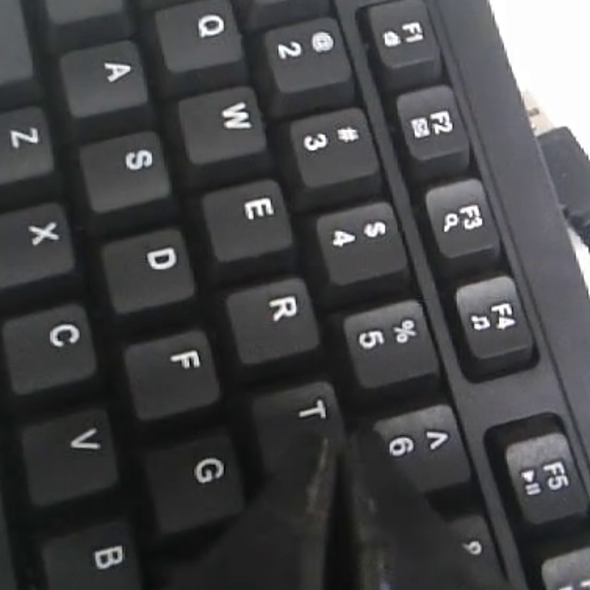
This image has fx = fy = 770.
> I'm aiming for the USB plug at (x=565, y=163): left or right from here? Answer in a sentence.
Horizontally, the USB plug at (x=565, y=163) is offset from the gripper to the right.
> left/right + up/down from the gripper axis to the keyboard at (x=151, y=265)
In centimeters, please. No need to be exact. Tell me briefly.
Shift 3 centimeters left and 3 centimeters up.
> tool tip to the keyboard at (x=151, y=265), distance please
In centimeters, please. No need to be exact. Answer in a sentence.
Measured from the fingertips, the keyboard at (x=151, y=265) is 6 centimeters away.
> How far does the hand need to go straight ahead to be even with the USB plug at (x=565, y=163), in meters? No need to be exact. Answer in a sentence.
In the gripper's forward direction, the gap from the tips to the USB plug at (x=565, y=163) measures 0.06 meters.
